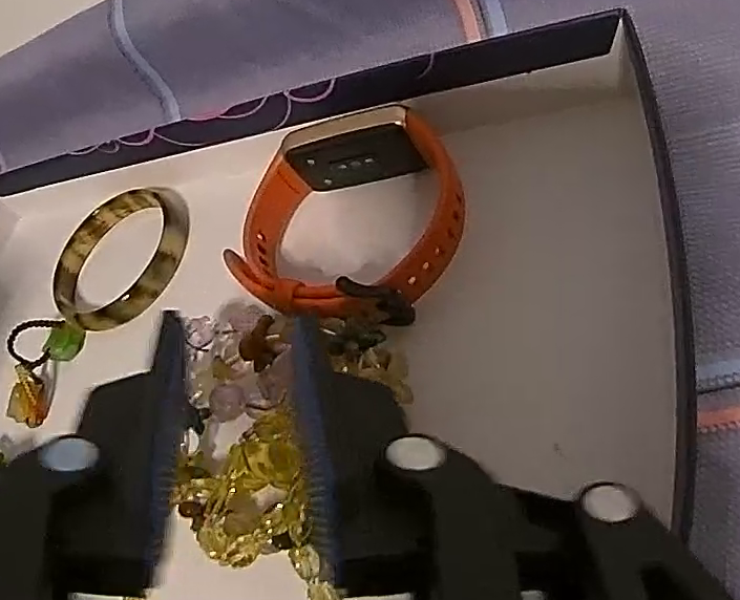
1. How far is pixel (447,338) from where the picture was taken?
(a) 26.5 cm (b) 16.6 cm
b
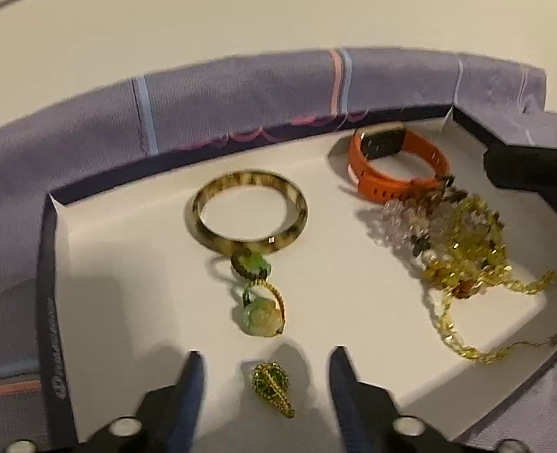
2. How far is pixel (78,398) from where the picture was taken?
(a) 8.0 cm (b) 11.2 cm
b
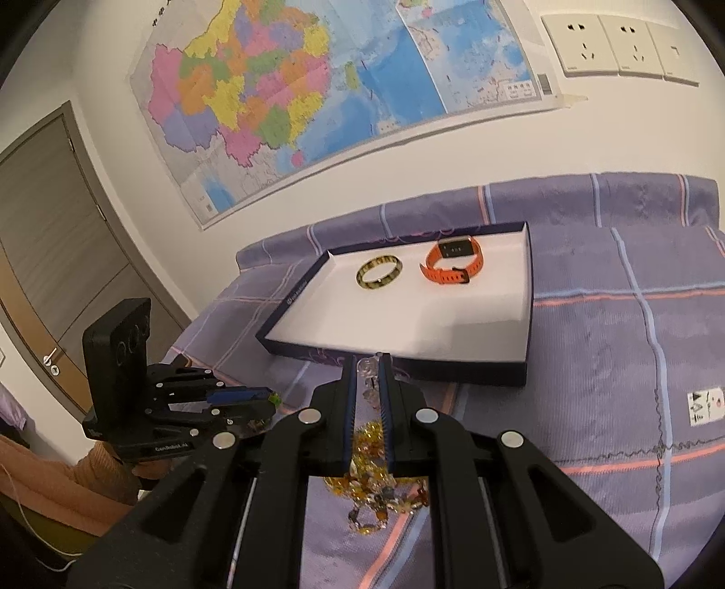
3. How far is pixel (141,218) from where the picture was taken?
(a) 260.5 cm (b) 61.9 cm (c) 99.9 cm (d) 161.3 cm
c
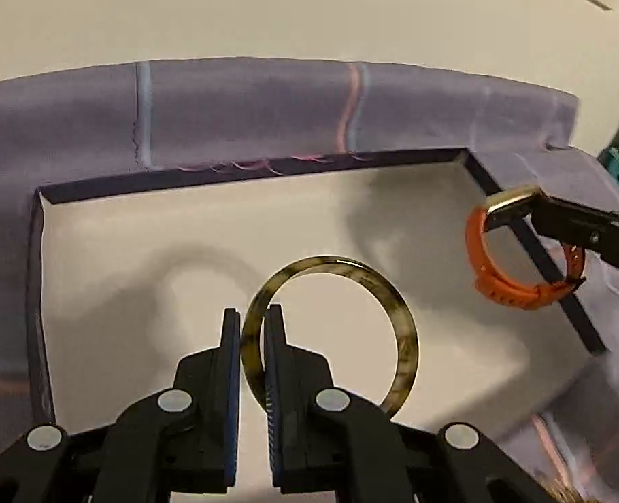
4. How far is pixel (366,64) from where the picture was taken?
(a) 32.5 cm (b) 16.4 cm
a
